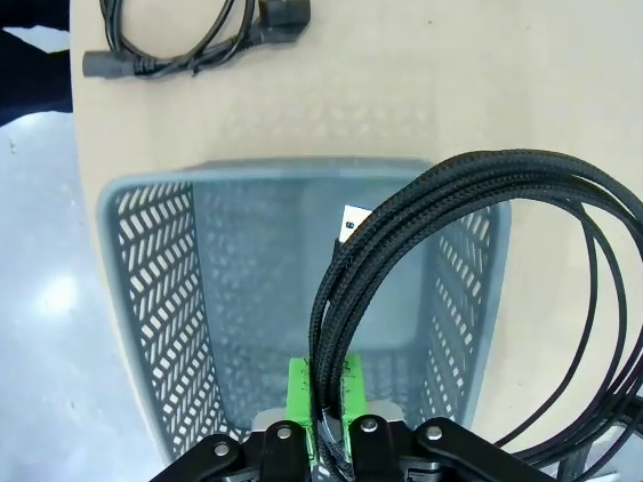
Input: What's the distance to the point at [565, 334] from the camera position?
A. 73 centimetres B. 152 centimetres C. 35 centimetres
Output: C.
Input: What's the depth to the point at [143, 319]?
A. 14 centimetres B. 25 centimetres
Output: B.
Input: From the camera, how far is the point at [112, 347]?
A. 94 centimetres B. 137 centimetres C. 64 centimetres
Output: B.
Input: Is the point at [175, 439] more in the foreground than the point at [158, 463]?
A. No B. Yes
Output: B.
